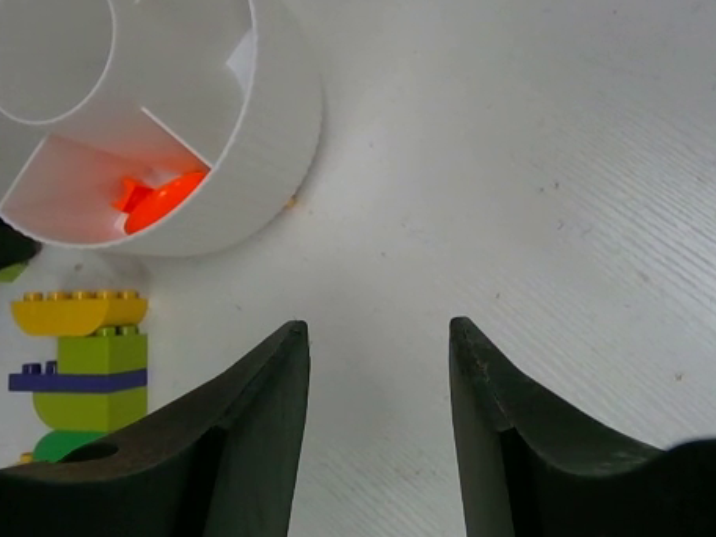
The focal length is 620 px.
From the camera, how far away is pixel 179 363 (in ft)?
1.137

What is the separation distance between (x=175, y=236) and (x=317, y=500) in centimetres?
15.2

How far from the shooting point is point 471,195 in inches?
11.79

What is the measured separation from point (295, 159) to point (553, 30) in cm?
13.9

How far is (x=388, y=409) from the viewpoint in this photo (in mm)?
307

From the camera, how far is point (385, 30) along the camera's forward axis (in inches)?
12.53

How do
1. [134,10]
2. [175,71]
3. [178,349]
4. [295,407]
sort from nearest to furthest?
1. [295,407]
2. [134,10]
3. [175,71]
4. [178,349]

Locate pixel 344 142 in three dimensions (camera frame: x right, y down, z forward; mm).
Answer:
(-7, -66, 322)

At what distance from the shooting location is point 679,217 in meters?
0.269

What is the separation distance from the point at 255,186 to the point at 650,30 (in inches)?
7.69

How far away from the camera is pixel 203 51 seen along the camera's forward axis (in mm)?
275

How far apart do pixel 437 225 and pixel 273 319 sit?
0.325 feet

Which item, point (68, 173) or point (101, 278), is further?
point (101, 278)

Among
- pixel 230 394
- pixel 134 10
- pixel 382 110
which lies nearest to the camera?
pixel 230 394

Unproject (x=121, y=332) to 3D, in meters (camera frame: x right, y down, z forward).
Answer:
(-0.126, 0.034, 0.341)

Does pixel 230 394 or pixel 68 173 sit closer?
pixel 230 394

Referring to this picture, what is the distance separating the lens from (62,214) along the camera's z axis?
0.284 metres

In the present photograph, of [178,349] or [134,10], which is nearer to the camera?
[134,10]

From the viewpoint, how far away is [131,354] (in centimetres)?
34.1

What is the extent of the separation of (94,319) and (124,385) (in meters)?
0.038

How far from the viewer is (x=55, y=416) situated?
13.11 inches

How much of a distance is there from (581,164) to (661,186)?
3.7 cm

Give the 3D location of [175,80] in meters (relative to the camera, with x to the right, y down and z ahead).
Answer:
(-0.077, -0.079, 0.264)
